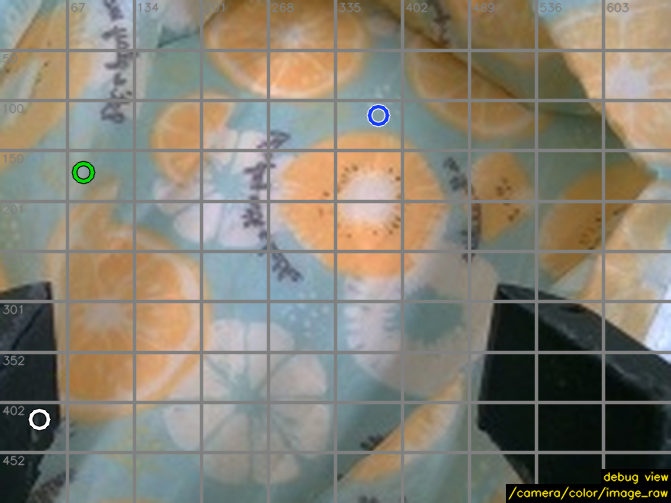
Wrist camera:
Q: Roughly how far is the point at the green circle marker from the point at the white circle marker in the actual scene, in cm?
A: 7.3cm
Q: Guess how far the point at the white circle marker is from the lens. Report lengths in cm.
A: 8.6cm
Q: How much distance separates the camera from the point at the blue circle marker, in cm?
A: 21.5cm
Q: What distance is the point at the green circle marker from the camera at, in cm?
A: 14.5cm
